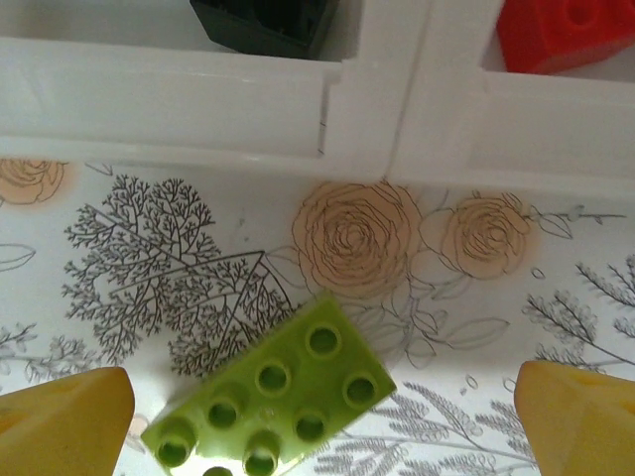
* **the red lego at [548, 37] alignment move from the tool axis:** Right by 5.9 centimetres, up by 7.7 centimetres
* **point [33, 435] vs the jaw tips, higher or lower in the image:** Lower
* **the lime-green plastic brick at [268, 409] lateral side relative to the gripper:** Left
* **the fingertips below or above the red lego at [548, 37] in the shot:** Below
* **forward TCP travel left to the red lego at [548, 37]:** 4.4 centimetres
